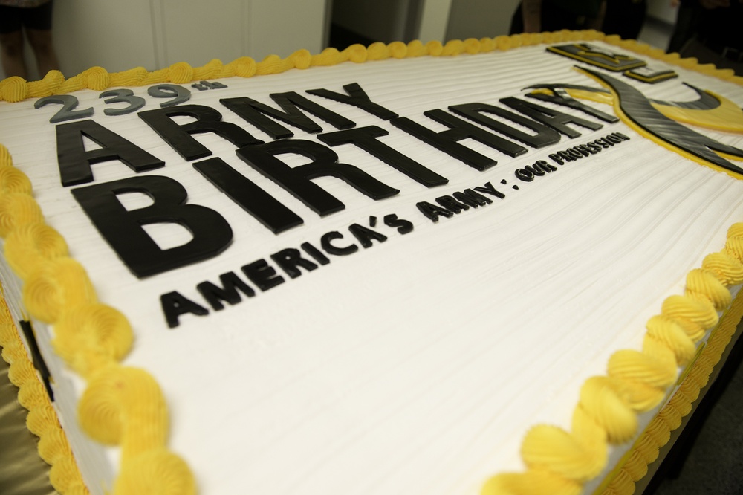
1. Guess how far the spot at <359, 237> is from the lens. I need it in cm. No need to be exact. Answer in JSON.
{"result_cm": 42}
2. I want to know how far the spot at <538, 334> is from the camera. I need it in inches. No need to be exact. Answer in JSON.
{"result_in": 15}
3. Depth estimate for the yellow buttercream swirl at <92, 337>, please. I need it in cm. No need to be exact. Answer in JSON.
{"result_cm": 32}
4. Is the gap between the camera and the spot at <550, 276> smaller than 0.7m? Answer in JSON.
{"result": true}
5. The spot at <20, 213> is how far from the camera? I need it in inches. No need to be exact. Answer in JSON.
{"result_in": 15}
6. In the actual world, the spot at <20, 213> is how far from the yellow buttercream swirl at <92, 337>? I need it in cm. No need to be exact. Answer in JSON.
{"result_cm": 10}
